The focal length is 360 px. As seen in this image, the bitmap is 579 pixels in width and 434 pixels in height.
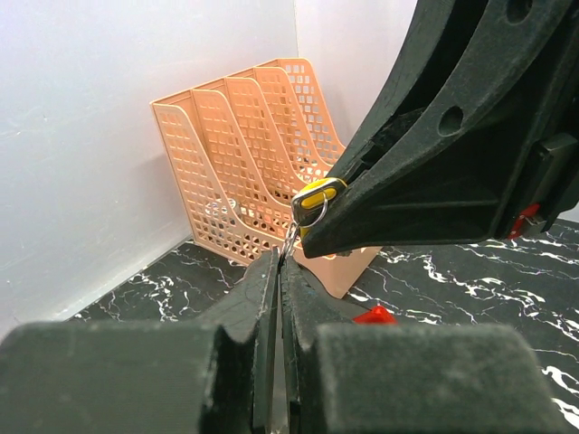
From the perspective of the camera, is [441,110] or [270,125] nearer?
[441,110]

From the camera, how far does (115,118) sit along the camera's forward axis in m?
0.579

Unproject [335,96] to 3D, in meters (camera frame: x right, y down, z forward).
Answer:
(0.124, -0.292, 0.837)

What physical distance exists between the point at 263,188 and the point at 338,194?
0.473 metres

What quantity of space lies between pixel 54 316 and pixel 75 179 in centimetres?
22.6

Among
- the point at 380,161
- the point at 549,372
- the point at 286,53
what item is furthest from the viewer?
the point at 286,53

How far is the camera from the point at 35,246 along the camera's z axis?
0.534 m

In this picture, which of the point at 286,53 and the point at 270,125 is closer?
the point at 270,125

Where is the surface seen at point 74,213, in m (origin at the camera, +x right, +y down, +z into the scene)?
(-0.335, -0.009, 0.566)

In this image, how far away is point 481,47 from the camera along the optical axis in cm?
9.8

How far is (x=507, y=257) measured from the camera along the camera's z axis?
21.64 inches

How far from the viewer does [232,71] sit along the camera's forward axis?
0.726 meters

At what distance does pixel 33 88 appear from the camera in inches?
19.14

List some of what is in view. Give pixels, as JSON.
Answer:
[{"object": "keyring", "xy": [311, 205]}]

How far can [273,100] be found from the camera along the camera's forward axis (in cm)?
71.0

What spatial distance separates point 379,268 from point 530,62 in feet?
1.647

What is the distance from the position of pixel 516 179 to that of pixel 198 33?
2.185ft

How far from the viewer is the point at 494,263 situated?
542 mm
